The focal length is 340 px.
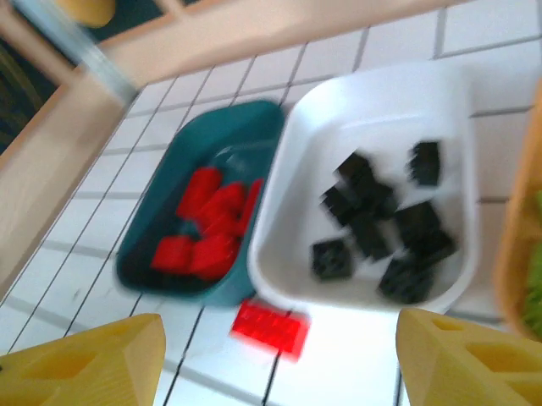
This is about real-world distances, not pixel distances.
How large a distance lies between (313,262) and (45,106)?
0.645 metres

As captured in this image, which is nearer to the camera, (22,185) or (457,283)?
(457,283)

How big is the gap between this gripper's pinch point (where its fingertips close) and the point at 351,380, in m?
0.195

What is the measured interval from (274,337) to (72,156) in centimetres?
62.1

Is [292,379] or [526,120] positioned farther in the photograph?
[526,120]

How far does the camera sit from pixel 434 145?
288mm

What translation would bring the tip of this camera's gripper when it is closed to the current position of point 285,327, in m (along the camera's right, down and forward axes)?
(0.010, 0.066, 0.182)

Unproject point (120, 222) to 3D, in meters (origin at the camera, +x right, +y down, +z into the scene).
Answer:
(-0.226, 0.025, 0.503)

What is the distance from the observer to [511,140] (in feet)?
0.967

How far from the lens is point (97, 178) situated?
614 mm

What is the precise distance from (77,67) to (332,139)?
61.1 centimetres

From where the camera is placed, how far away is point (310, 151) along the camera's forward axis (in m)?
0.372

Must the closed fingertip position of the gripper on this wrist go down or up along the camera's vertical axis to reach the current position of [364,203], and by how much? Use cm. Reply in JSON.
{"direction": "up", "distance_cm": 3.7}

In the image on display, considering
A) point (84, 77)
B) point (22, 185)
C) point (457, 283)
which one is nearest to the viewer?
point (457, 283)

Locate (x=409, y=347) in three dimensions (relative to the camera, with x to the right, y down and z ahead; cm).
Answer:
(3.5, 3.6, 8.4)

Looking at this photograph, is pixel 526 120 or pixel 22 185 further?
pixel 22 185

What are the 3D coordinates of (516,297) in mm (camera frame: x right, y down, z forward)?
(166, 61, 224)

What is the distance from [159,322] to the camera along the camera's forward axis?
0.090 m

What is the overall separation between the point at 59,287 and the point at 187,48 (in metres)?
0.470

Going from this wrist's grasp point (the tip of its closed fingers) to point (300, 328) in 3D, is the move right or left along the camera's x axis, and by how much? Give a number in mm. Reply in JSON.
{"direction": "right", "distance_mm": 22}

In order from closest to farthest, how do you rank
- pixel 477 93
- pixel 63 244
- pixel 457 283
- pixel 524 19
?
1. pixel 457 283
2. pixel 477 93
3. pixel 524 19
4. pixel 63 244

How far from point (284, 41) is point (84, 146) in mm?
470

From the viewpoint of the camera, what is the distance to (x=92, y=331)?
0.078 m

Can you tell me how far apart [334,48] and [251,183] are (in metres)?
0.250

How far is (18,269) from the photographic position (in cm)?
57.8

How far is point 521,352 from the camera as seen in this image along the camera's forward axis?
67 mm

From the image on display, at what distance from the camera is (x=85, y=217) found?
55.7 centimetres
